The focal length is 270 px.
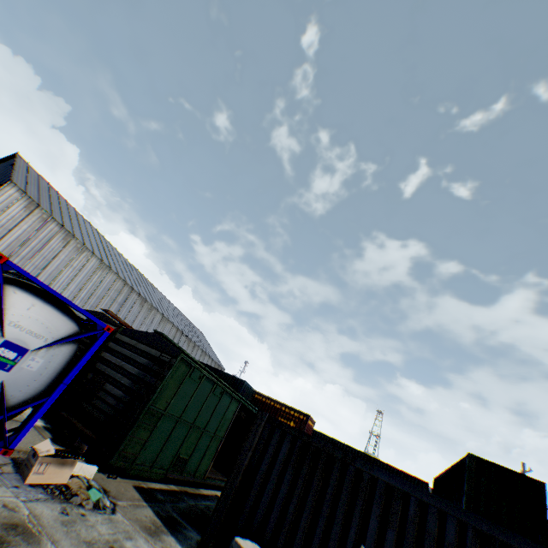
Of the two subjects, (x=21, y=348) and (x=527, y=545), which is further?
(x=21, y=348)

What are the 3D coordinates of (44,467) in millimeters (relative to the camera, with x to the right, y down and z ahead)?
(-4317, 3639, 5164)

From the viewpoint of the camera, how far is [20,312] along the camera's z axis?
215 inches

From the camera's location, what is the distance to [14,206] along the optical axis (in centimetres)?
2603

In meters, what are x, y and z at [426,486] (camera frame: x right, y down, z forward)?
(13.47, 18.76, 24.16)

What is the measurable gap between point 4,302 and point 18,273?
956 millimetres

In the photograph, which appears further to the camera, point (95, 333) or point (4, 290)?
point (95, 333)

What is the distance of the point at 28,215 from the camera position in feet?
88.9

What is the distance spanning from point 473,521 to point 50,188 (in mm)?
47315

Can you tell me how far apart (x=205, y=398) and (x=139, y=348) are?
301 centimetres

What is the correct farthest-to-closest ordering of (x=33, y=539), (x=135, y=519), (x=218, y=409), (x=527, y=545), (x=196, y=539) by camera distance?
1. (x=218, y=409)
2. (x=196, y=539)
3. (x=135, y=519)
4. (x=527, y=545)
5. (x=33, y=539)

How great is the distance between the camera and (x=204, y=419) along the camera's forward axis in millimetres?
10297

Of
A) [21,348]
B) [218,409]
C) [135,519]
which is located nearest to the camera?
[21,348]

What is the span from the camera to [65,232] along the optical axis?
1191 inches

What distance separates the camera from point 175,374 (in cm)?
869

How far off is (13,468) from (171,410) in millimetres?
3983

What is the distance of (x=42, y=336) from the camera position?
5.81 m

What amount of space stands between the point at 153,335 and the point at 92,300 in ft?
96.0

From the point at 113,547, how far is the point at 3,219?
3188 cm

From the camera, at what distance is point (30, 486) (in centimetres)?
498

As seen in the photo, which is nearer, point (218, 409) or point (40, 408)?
point (40, 408)

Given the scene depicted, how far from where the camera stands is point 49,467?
17.1ft

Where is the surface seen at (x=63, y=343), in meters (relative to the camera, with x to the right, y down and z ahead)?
(-4.80, 1.59, 6.26)
